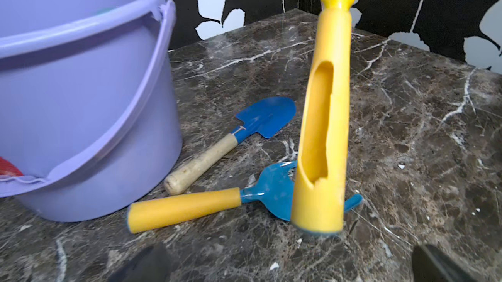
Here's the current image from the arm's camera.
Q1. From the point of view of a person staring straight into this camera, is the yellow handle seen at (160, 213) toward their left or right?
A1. right

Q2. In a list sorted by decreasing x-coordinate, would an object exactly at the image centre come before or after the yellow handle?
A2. before

